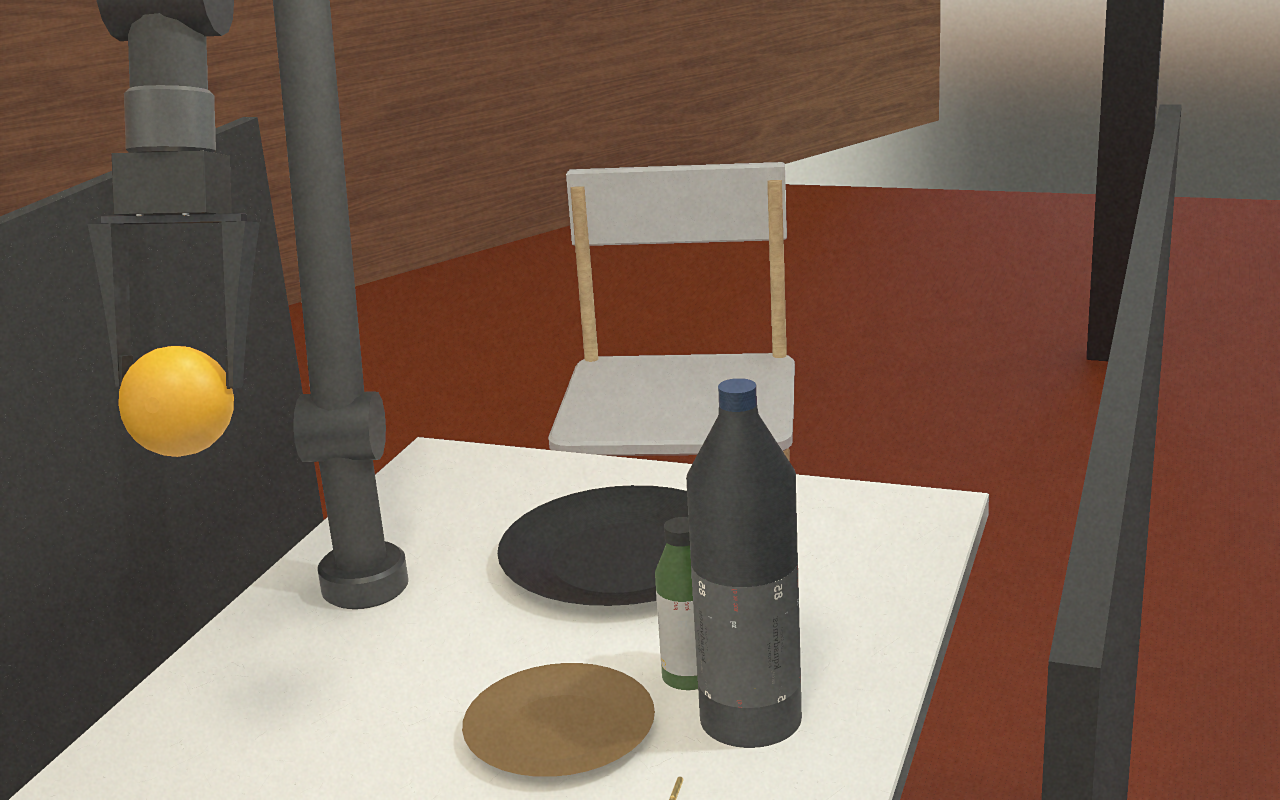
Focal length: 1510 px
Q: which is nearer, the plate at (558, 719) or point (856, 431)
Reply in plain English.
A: The plate at (558, 719) is closer to the camera.
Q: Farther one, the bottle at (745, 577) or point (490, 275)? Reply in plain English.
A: Point (490, 275), it's more distant.
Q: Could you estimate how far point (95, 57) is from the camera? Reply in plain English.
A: 4.32 m or so.
